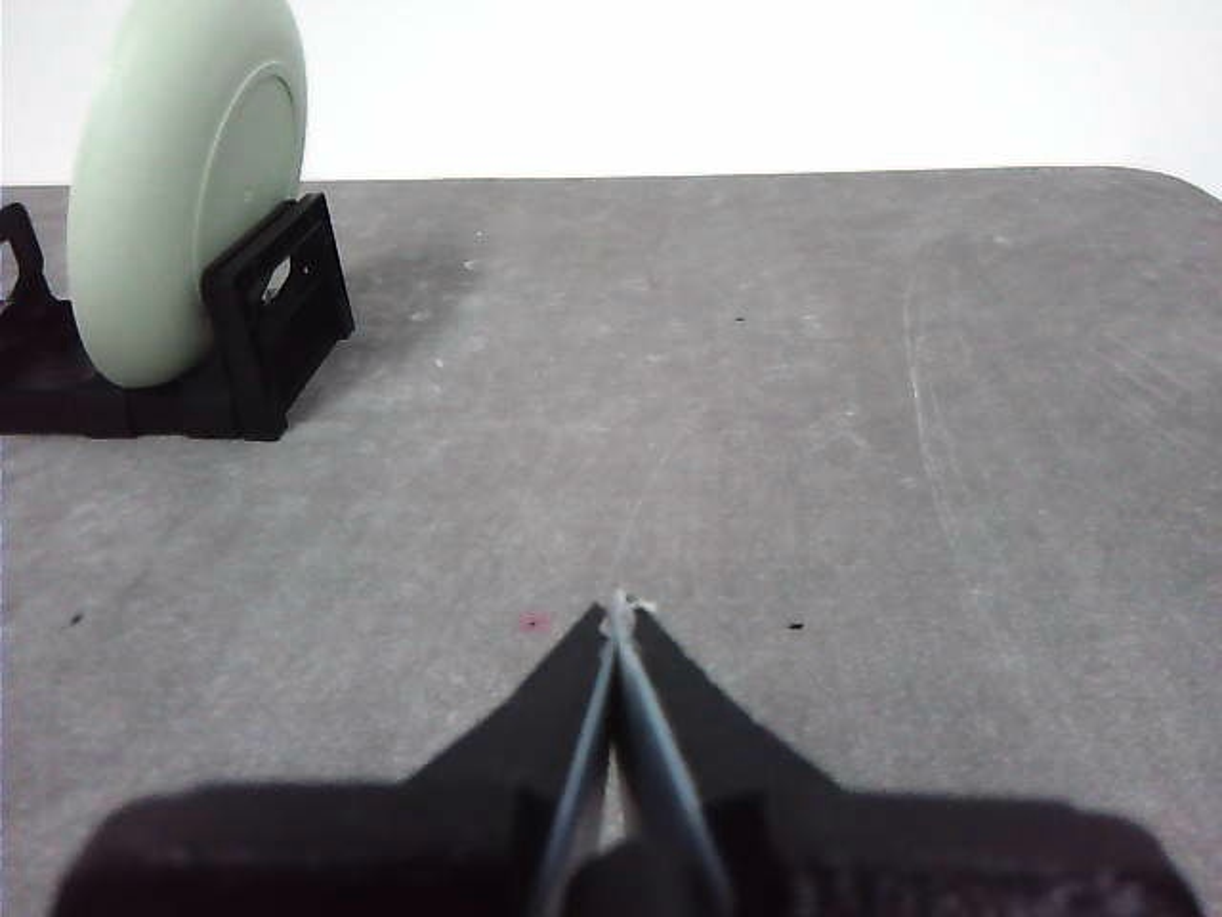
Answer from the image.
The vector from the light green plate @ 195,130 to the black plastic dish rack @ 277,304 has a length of 10 cm.
